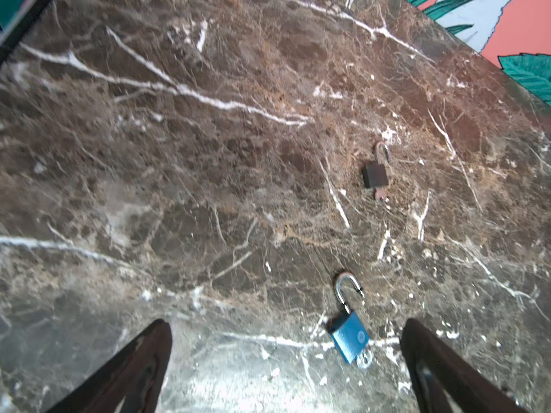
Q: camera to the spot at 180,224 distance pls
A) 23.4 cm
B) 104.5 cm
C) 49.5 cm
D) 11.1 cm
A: A)
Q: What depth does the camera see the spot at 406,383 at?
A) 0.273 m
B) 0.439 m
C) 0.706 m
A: A)
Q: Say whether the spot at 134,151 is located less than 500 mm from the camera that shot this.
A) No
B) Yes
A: B)
